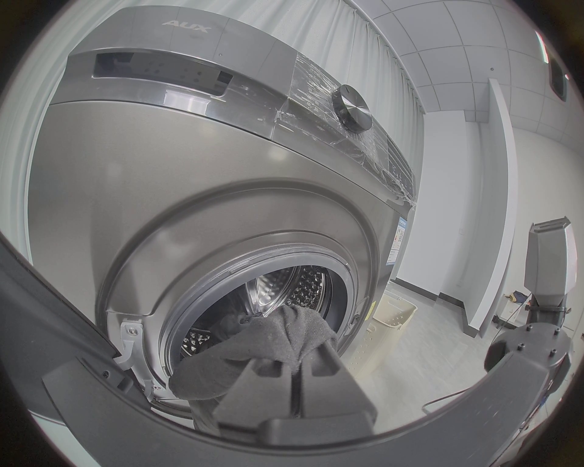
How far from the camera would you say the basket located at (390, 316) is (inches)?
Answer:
30.0 inches.
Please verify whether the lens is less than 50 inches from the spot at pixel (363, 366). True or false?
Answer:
True.
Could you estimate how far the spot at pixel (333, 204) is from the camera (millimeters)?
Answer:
185 millimeters.
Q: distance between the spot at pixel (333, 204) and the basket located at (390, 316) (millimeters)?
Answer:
941 millimeters.
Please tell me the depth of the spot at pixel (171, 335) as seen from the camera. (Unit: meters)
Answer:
0.114 meters.
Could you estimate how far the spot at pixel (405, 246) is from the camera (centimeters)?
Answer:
195.0 centimeters.
